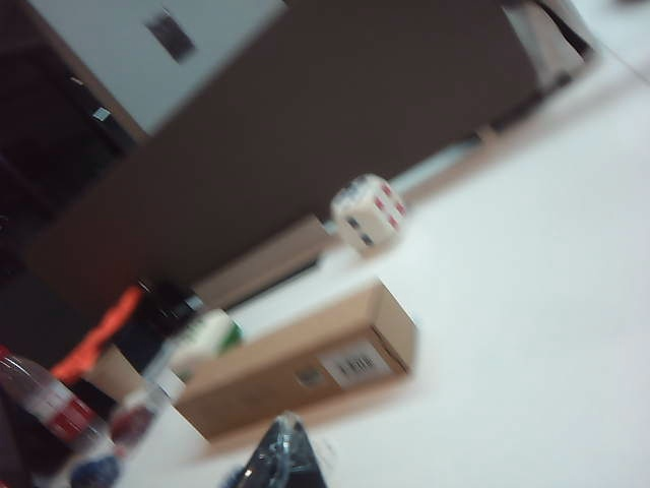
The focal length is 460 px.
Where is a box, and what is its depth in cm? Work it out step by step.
Location: (352, 345)
Opposite edges: (278, 330), (312, 402)
Span in the image = √((312 - 278)² + (402 - 330)²) = 80 px
True span ≈ 8.2 cm
Distance from the camera = focal length × true span / span in the image = 460 × 8.2 / 80 = 47.1 cm
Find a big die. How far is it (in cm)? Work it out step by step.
Location: (369, 212)
Opposite edges: (340, 236), (392, 190)
Span in the image = √((392 - 340)² + (236 - 190)²) = 69 px
True span ≈ 10.2 cm
Distance from the camera = focal length × true span / span in the image = 460 × 10.2 / 69 = 68.0 cm
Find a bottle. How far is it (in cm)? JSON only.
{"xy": [59, 426], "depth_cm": 76.9}
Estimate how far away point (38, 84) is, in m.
3.928
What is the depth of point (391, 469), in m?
0.353
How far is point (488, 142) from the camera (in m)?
0.738
